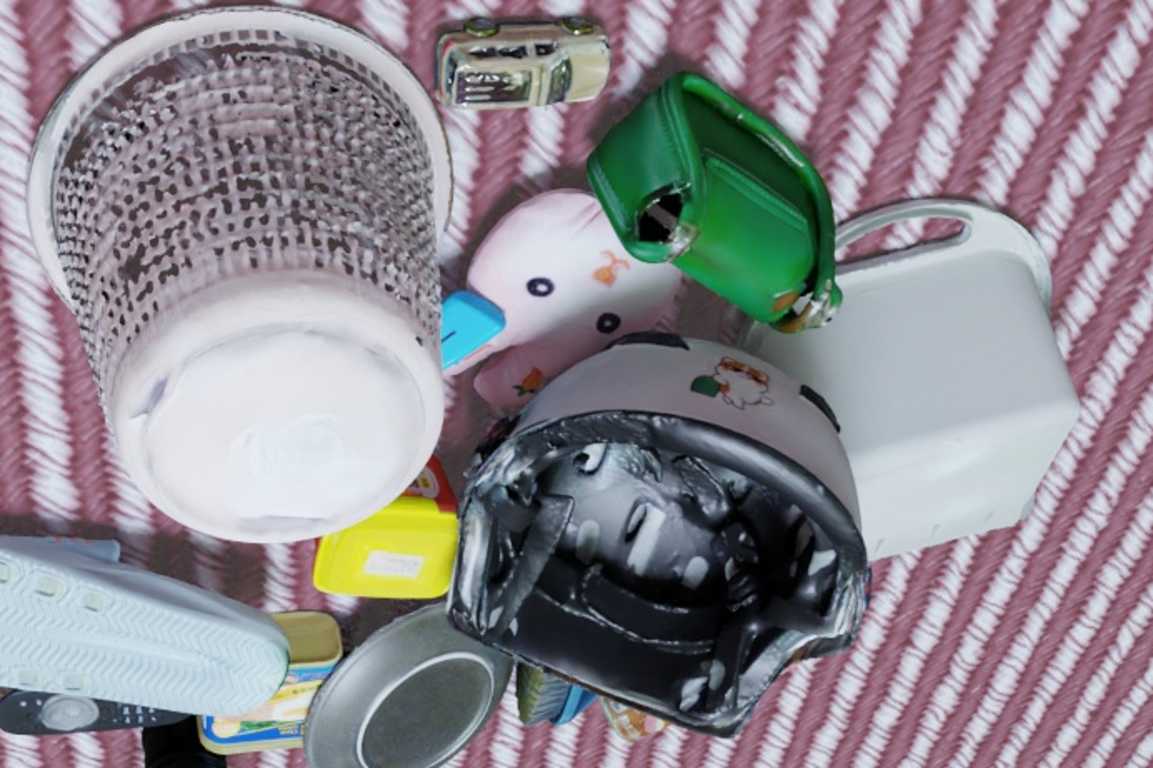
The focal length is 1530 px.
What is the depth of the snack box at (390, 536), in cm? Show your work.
Edges: (319, 540), (458, 539)
Actual span ≈ 8.6 cm
Span in pixels = √((458 - 319)² + (540 - 539)²) = 139 px
Distance from the camera = focal length · actual span / span in pixels = 1530 · 8.6 / 139 = 94.7 cm
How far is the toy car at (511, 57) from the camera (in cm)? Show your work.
Edges: (435, 63), (610, 61)
Actual span ≈ 8.8 cm
Span in pixels = √((610 - 435)² + (63 - 61)²) = 175 px
Distance from the camera = focal length · actual span / span in pixels = 1530 · 8.8 / 175 = 76.9 cm
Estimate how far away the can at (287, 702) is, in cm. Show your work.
Edges: (325, 613), (227, 755)
Actual span ≈ 12.0 cm
Span in pixels = √((325 - 227)² + (755 - 613)²) = 173 px
Distance from the camera = focal length · actual span / span in pixels = 1530 · 12.0 / 173 = 106.1 cm
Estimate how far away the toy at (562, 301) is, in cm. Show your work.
Edges: (598, 201), (447, 373)
Actual span ≈ 13.0 cm
Span in pixels = √((598 - 447)² + (373 - 201)²) = 229 px
Distance from the camera = focal length · actual span / span in pixels = 1530 · 13.0 / 229 = 86.9 cm
